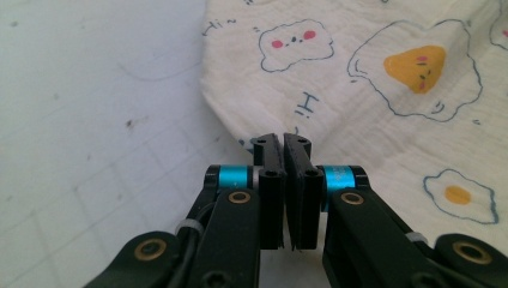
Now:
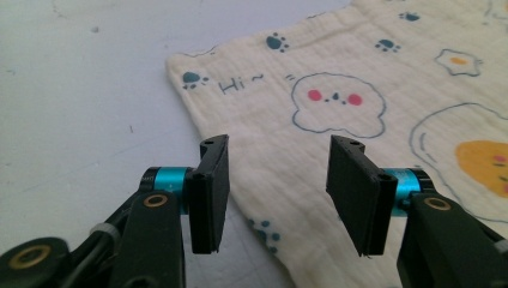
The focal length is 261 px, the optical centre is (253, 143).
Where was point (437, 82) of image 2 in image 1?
[368, 11]
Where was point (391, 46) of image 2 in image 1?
out of view
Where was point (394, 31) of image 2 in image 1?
out of view
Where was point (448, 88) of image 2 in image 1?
[378, 14]
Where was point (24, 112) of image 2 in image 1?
out of view
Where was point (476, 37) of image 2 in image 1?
out of view
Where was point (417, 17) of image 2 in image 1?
out of view
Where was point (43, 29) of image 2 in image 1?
out of view
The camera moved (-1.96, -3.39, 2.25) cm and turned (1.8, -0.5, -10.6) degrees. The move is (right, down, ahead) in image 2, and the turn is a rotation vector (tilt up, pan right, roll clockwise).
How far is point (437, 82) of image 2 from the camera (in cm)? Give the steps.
In image 1: (368, 11)
Lens distortion: small
Without the rotation = (368, 11) rotated by (-1.8, 0.5, 10.6) degrees = (390, 44)
Parallax in x = 390 − 437 = -47 px
Pixels from centre = 390 − 253 = 137 px
Depth = (focal length × move right − pixels from centre × move ahead) / parallax = (261 × (-1.96) − 137 × 2.25) / (-47) = (-511.56 − 308.25) / (-47) = -819.81 / (-47) = 17.4 cm
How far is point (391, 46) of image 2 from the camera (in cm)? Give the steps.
In image 1: out of view, so can't triangulate
Depth by eye ≈ 19.2 cm
